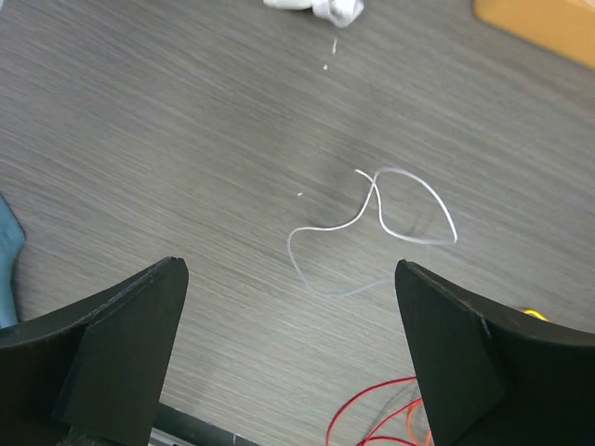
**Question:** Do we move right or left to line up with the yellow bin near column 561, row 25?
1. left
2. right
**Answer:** 2

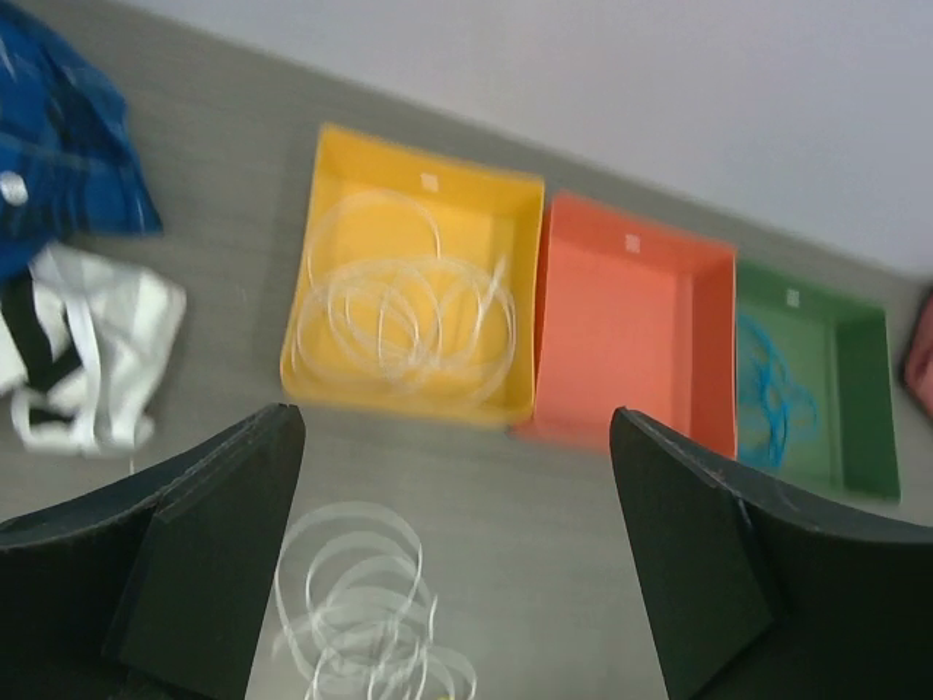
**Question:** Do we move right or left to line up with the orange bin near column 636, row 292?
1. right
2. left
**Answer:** 1

